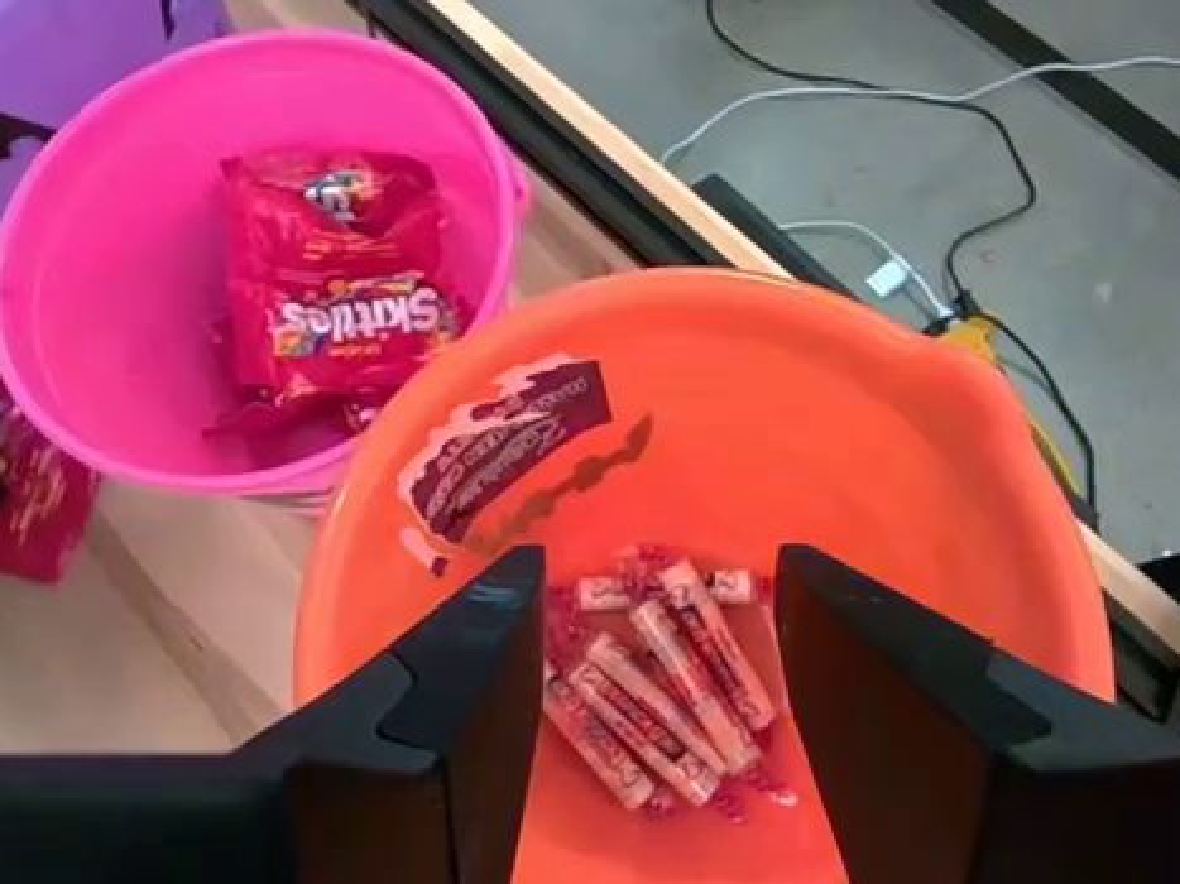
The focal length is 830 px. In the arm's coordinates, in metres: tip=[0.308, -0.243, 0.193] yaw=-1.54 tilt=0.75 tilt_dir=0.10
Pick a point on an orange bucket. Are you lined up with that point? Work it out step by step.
Orange bucket: pixel (766, 420)
Spot straight below the gripper: (669, 708)
Offset right in the image ≈ 0.027 m
Offset up in the image ≈ 0.069 m
Image right, in the arm's axes = (cos(yaw), sin(yaw)) = (cos(-1.54), sin(-1.54)) = (0.031, -1.000)
Image up, in the arm's axes = (-sin(yaw), cos(yaw)) = (1.000, 0.031)
Move = offset right × image right + offset up × image up = 0.027 × (0.031, -1.000) + 0.069 × (1.000, 0.031) = (0.070, -0.025) m
Goal = tip + move = (0.308, -0.243) + (0.070, -0.025) = (0.378, -0.268) m
Distance to move = √(0.070² + (-0.025)²) = 0.074 m
Lined up (within 0.02 m)? 0.074 ≥ 0.02, so no
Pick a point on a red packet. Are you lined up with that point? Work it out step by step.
Red packet: pixel (18, 539)
Spot straight below the gripper: (669, 708)
Offset right in the image ≈ -0.247 m
Offset up in the image ≈ 0.062 m
Image right, in the arm's axes = (cos(yaw), sin(yaw)) = (cos(-1.54), sin(-1.54)) = (0.031, -1.000)
Image up, in the arm's axes = (-sin(yaw), cos(yaw)) = (1.000, 0.031)
Move = offset right × image right + offset up × image up = -0.247 × (0.031, -1.000) + 0.062 × (1.000, 0.031) = (0.054, 0.249) m
Goal = tip + move = (0.308, -0.243) + (0.054, 0.249) = (0.362, 0.006) m
Distance to move = √(0.054² + 0.249²) = 0.255 m
Lined up (within 0.02 m)? 0.255 ≥ 0.02, so no
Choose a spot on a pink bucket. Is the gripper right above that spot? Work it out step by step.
Pink bucket: pixel (104, 286)
Spot straight below the gripper: (669, 708)
Offset right in the image ≈ -0.175 m
Offset up in the image ≈ 0.120 m
Image right, in the arm's axes = (cos(yaw), sin(yaw)) = (cos(-1.54), sin(-1.54)) = (0.031, -1.000)
Image up, in the arm's axes = (-sin(yaw), cos(yaw)) = (1.000, 0.031)
Move = offset right × image right + offset up × image up = -0.175 × (0.031, -1.000) + 0.120 × (1.000, 0.031) = (0.115, 0.179) m
Goal = tip + move = (0.308, -0.243) + (0.115, 0.179) = (0.423, -0.064) m
Distance to move = √(0.115² + 0.179²) = 0.213 m
Lined up (within 0.02 m)? 0.213 ≥ 0.02, so no
